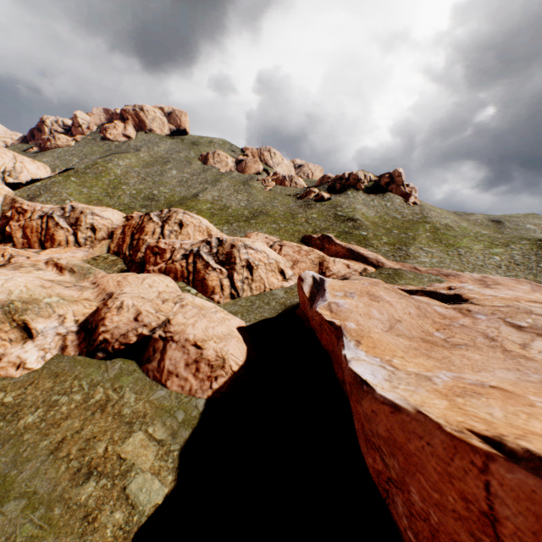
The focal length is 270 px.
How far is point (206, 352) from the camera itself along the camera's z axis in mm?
20281

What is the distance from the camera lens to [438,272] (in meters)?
35.8

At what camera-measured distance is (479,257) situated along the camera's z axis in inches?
1663

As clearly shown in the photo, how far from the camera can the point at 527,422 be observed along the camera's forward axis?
790 centimetres

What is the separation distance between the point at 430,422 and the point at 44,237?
5528 centimetres

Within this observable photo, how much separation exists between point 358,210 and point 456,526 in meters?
62.4

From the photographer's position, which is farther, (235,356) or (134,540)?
(235,356)

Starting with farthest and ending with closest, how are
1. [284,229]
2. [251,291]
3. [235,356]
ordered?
1. [284,229]
2. [251,291]
3. [235,356]

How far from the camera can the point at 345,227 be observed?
183ft

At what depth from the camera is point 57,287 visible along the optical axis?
88.3 feet

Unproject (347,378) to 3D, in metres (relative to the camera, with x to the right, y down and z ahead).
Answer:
(3.14, 4.42, 11.09)

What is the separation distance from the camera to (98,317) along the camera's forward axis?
22812 millimetres

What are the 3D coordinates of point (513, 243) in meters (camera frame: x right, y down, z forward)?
(42.30, -4.80, 47.25)

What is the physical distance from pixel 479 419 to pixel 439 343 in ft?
29.2

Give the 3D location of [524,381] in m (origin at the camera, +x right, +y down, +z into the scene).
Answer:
(10.17, 4.43, 10.87)

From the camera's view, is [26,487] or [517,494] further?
[26,487]

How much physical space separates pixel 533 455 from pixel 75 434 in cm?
2094

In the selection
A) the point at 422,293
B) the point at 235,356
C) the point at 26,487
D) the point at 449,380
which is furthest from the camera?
the point at 422,293

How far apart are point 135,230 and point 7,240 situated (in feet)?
72.2

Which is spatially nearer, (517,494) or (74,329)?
(517,494)

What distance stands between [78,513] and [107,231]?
43.6 metres

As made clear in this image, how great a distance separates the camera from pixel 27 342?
21578 millimetres

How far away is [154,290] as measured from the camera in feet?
93.2
